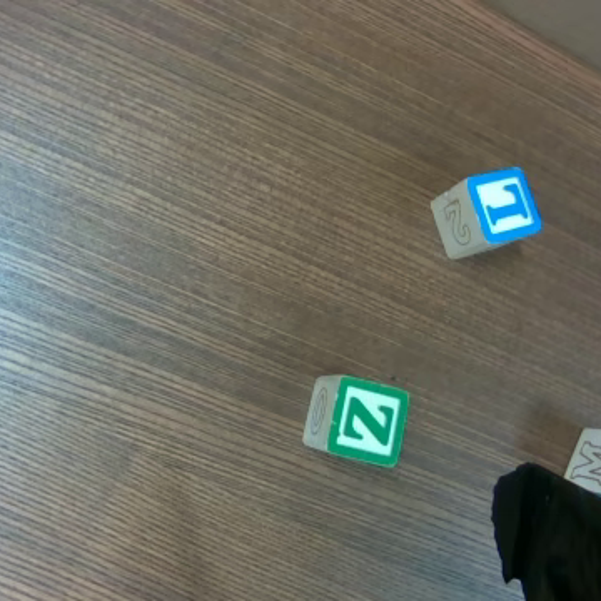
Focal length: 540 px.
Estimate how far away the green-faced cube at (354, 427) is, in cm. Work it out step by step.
True size ~ 2.9 cm
Endpoints: (348, 456), (365, 381)
Size in the image = sqrt((365 - 348)**2 + (456 - 381)**2) = 77 px
Distance from the camera = focal length * true size / size in the image = 540 * 2.9 / 77 = 20.3 cm
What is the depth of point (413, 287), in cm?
25.8
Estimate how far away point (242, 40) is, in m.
0.26
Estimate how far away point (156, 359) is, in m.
0.23
